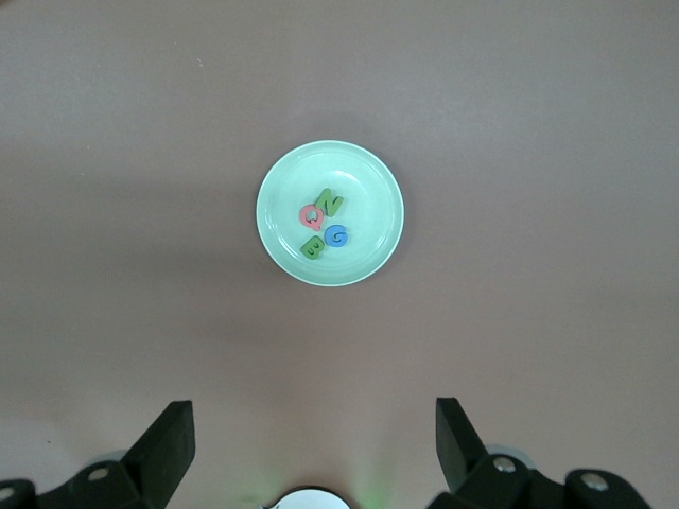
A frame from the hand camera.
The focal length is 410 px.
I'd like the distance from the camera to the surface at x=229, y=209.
57.8cm or so.
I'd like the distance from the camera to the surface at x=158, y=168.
56.6cm or so.
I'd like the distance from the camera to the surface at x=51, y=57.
53.4cm or so.
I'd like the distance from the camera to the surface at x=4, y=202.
58.5cm or so.
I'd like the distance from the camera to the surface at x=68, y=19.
52.2cm or so.
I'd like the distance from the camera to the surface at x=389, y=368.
63.3cm or so.
